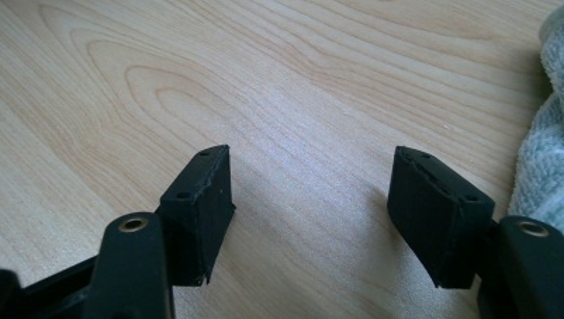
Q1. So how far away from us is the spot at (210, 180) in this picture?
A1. 7.7 cm

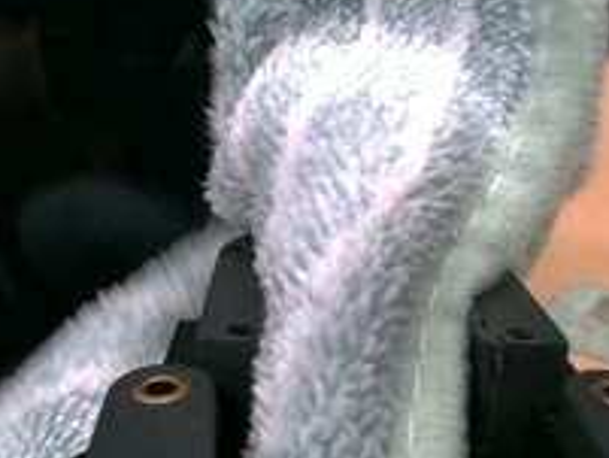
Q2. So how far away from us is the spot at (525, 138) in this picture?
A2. 8.6 cm

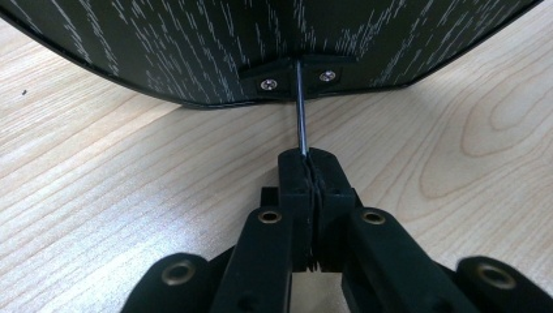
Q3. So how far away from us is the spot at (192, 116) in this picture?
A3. 13.4 cm

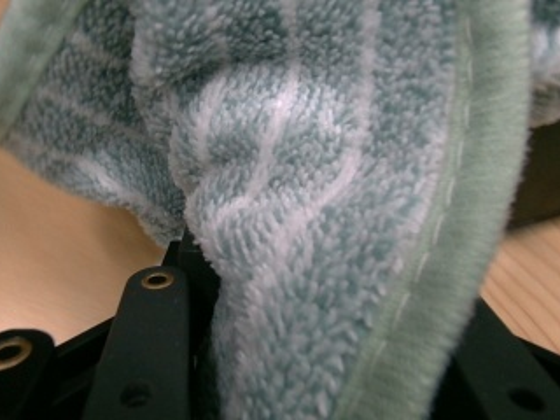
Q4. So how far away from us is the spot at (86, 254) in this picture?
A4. 11.9 cm

